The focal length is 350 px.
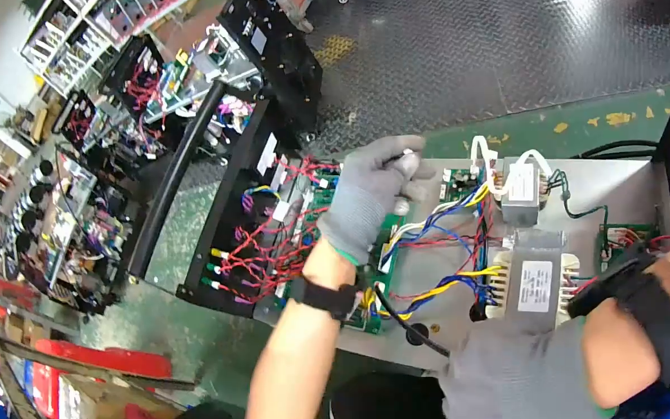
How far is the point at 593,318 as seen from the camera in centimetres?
14.1

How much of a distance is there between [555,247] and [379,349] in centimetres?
25.5

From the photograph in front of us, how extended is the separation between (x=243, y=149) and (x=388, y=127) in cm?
77.1

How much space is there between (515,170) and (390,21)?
4.146ft

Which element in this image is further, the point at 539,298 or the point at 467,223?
the point at 467,223

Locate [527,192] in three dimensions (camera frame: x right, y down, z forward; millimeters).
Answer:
(228, -16, 367)

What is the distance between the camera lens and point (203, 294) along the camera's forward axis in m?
0.419

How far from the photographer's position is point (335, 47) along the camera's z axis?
4.816ft

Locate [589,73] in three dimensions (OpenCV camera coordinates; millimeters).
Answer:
(811, -421, 826)

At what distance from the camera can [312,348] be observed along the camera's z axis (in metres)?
0.296

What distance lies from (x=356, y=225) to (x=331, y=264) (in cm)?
4.2

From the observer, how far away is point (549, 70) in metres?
0.901

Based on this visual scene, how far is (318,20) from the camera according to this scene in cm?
163.5

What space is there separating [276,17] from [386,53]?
527mm

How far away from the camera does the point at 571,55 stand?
2.923 ft

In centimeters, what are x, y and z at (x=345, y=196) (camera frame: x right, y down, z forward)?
(0.9, -1.2, 31.7)

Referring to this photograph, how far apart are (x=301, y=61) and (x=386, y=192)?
929 mm

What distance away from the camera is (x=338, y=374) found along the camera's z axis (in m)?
0.432

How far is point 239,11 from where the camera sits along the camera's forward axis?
2.677 ft
